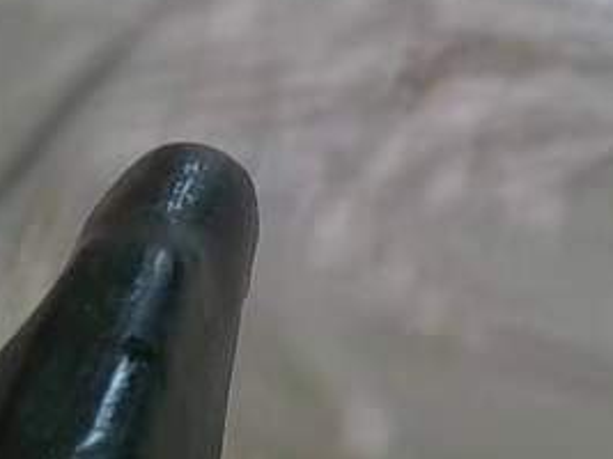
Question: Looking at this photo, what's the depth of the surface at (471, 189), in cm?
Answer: 44.3

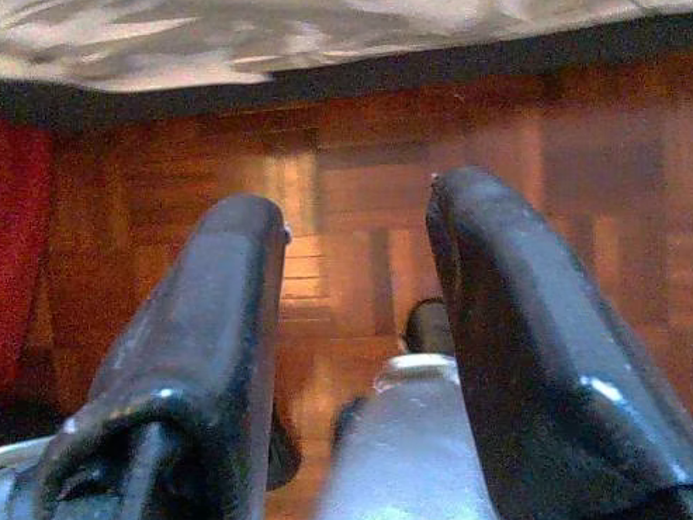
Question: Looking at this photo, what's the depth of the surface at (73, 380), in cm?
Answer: 75.9

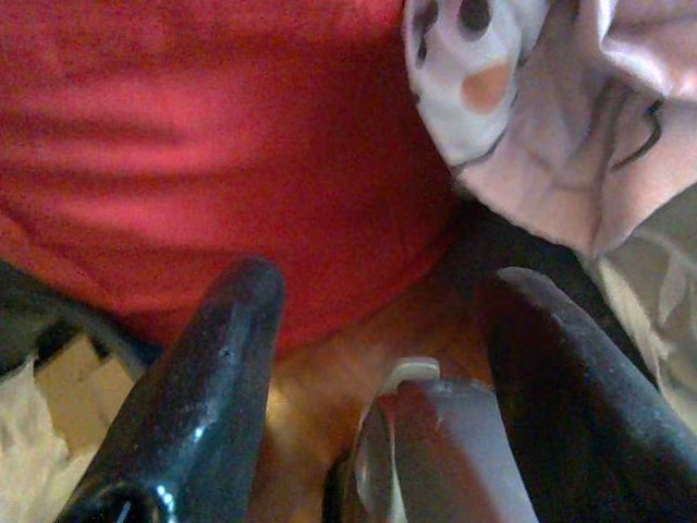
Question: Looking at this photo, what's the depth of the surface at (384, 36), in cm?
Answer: 21.5

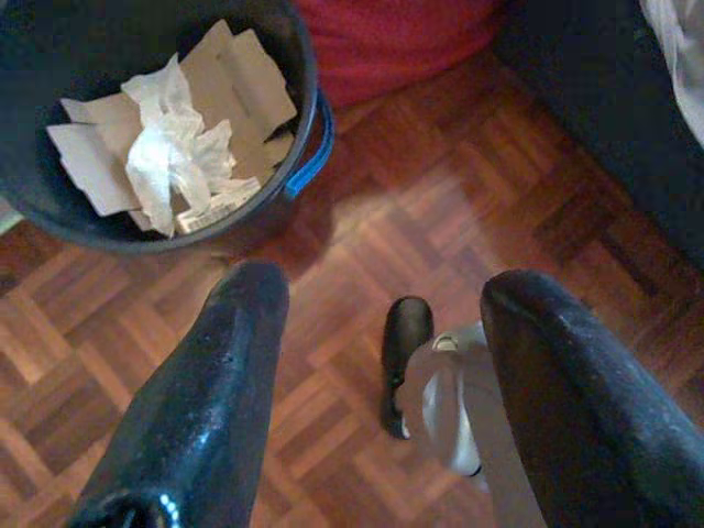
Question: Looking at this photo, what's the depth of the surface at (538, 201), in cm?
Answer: 68.1

